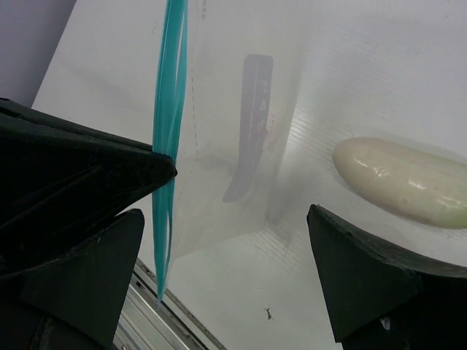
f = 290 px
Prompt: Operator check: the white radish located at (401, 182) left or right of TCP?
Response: right

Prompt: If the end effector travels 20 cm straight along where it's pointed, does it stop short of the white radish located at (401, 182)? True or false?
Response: false

